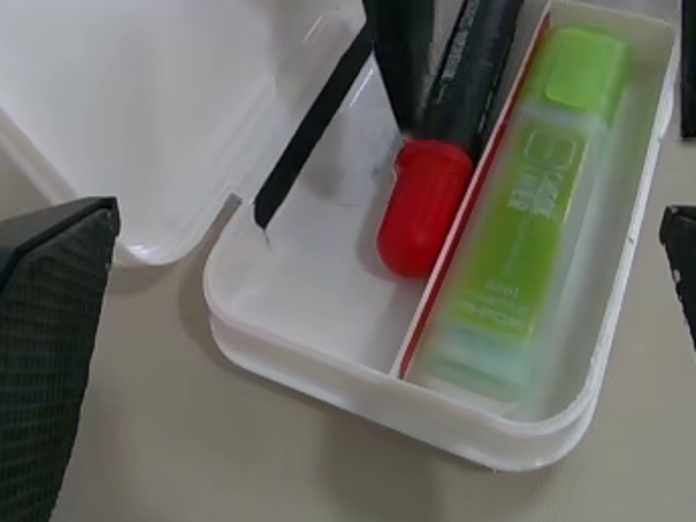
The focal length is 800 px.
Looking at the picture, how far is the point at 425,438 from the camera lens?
0.16m

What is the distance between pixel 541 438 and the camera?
15.4 cm

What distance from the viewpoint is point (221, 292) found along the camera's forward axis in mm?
184

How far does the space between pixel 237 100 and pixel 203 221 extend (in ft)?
0.12

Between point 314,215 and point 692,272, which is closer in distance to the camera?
point 692,272

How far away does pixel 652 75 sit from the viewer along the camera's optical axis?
22.2cm

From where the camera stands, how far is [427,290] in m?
0.17

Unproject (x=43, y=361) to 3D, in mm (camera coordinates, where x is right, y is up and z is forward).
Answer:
(-30, -10, 79)

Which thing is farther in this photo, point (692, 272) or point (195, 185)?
point (195, 185)

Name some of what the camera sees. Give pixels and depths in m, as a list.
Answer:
- red marker (452, 114): 0.205 m
- pale green highlighter (535, 213): 0.190 m
- white pencil case (300, 342): 0.165 m

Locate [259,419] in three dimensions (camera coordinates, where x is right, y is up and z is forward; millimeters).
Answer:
(-18, -32, 165)

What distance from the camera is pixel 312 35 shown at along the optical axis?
0.23 metres

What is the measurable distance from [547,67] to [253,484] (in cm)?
13.5

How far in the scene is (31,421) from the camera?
0.07m

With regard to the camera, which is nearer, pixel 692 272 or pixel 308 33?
pixel 692 272

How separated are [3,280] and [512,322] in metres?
0.12

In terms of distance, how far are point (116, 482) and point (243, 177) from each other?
79 millimetres

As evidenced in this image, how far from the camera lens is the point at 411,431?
16.2cm
